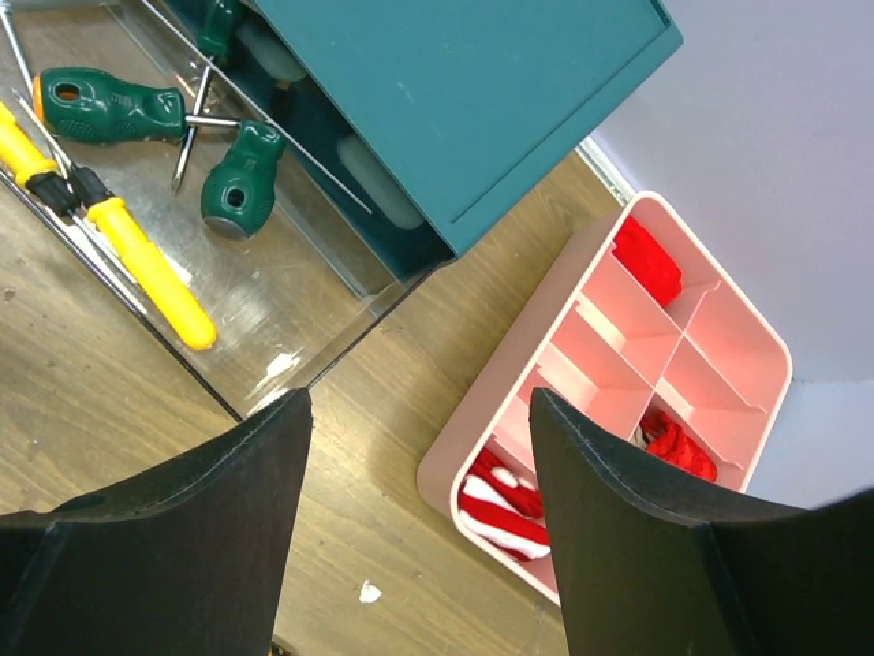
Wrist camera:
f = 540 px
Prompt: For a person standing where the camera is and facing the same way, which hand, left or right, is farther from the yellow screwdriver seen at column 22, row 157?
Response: Right.

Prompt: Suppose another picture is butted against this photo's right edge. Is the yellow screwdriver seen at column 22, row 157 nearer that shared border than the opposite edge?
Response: No.

